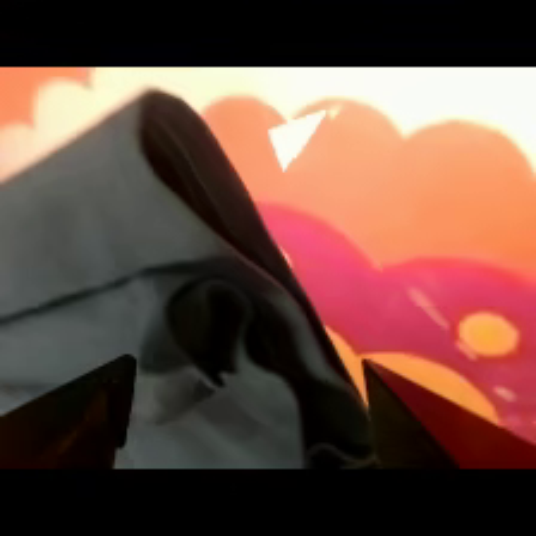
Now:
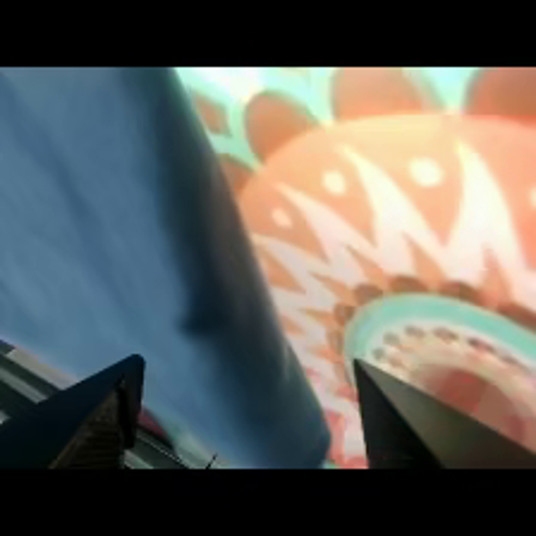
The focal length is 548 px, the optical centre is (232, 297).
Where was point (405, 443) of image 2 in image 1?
on the gripper
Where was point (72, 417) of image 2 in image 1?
on the gripper
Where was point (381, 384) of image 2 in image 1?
on the gripper
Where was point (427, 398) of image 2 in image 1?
on the gripper
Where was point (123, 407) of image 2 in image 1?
on the gripper
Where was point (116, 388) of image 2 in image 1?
on the gripper
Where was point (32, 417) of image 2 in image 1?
on the gripper
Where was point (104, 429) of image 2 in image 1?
on the gripper
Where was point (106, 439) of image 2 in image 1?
on the gripper
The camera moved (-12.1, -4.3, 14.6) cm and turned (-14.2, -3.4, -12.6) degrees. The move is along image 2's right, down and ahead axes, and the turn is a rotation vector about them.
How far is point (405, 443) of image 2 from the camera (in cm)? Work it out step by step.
Same point in image 1: it moves with the camera, so can't triangulate
Depth by eye ≈ 12.8 cm
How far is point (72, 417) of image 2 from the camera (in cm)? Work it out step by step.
Same point in image 1: it moves with the camera, so can't triangulate
Depth by eye ≈ 11.8 cm
